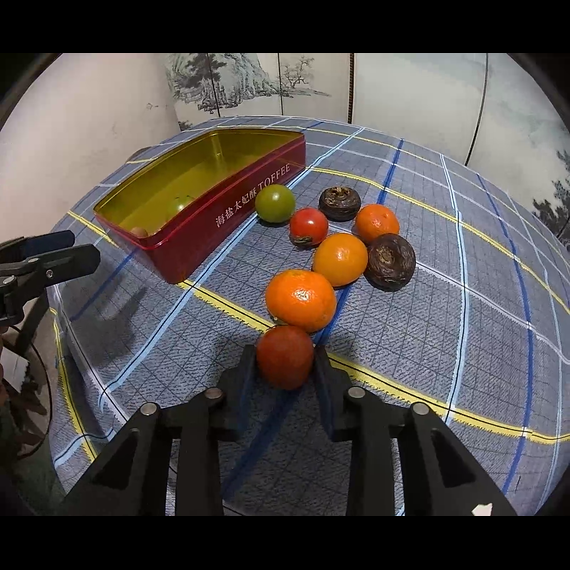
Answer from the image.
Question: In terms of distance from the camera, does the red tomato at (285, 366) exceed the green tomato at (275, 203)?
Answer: Nope.

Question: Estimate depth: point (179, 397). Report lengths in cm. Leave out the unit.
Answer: 11

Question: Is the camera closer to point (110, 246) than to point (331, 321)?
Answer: Nope.

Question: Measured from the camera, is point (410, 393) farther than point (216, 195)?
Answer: Nope.

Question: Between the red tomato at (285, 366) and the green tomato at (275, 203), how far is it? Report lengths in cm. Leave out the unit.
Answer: 13

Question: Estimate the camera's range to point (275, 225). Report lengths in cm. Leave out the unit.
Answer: 19

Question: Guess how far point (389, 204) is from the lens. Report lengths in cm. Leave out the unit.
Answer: 21

